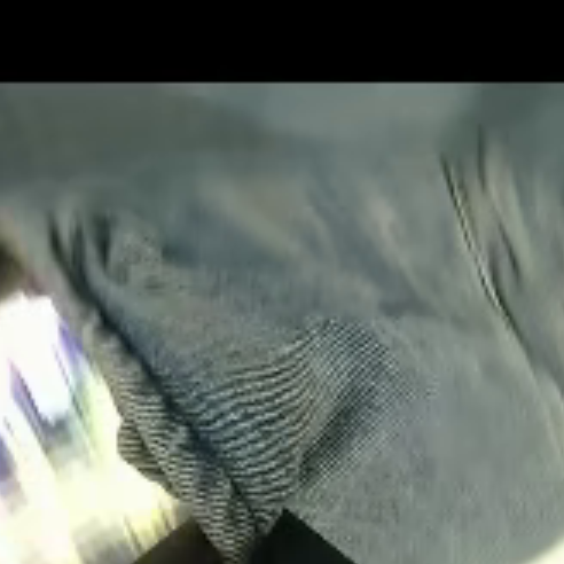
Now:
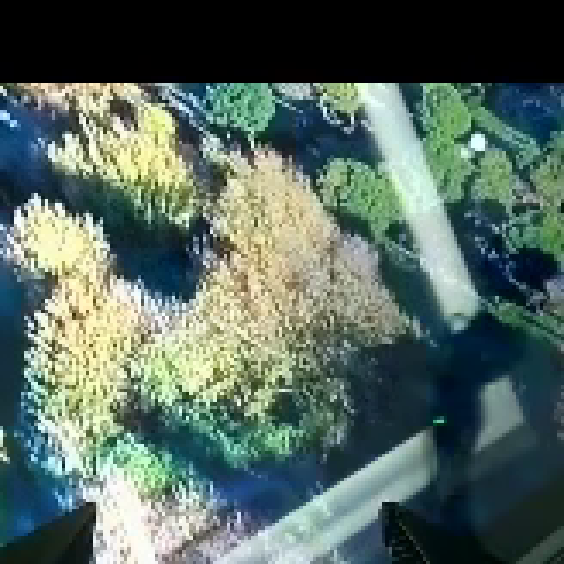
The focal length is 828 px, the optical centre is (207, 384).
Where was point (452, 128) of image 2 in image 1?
out of view
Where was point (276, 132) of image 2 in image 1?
out of view
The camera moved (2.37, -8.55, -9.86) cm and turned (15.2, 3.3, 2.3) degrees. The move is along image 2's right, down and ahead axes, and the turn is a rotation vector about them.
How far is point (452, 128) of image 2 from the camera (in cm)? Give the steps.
Same point in image 1: out of view, so can't triangulate
Estimated depth ≈ 47.7 cm
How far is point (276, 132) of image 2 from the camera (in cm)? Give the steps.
Same point in image 1: out of view, so can't triangulate
Estimated depth ≈ 42.5 cm
